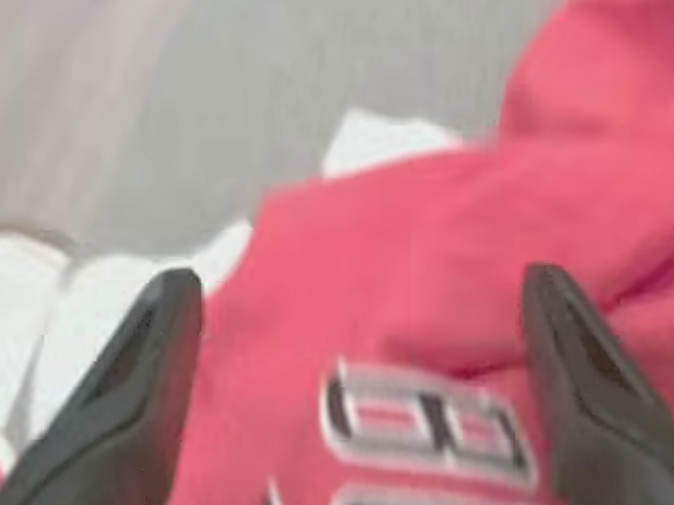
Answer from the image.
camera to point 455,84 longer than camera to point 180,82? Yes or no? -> No
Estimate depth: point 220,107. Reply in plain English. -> Roughly 24.9 centimetres from the viewpoint.
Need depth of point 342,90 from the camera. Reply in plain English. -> Its depth is about 23.1 centimetres.
